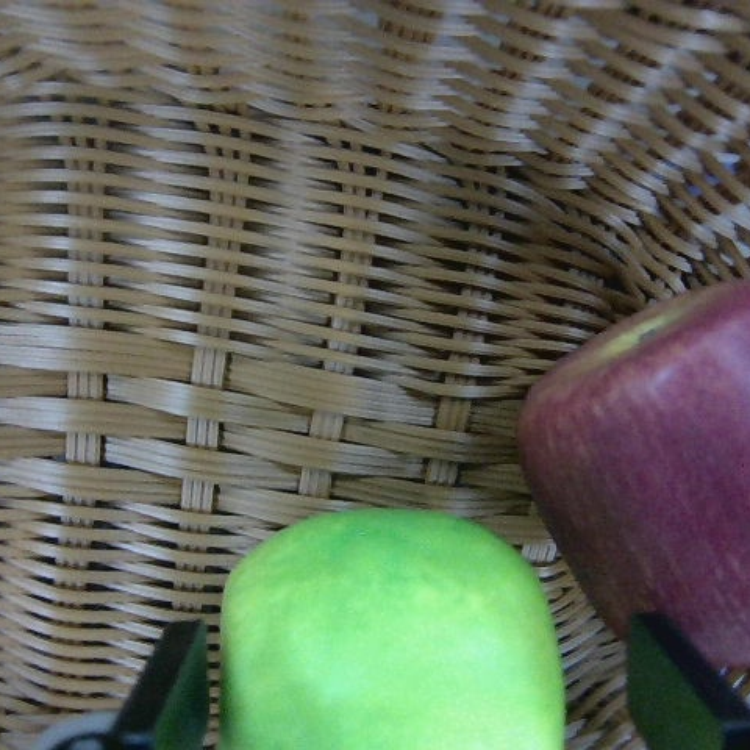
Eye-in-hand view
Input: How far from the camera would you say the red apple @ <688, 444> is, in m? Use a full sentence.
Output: From the look of it, the red apple @ <688, 444> is 0.142 m from the camera.
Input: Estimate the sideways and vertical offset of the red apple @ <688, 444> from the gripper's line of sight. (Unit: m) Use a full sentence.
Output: To point right at the red apple @ <688, 444>, I need to shift 0.053 m right and 0.046 m up.
